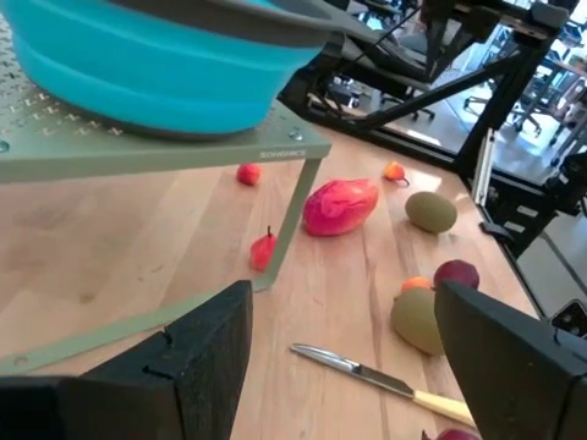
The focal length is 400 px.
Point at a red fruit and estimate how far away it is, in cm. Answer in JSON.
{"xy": [456, 270], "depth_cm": 42.7}
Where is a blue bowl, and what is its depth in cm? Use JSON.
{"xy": [174, 71], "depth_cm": 17.2}
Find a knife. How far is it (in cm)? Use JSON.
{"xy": [438, 403], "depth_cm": 31.5}
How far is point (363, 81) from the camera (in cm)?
110.2
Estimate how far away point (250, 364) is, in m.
0.297
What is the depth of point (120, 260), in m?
0.334
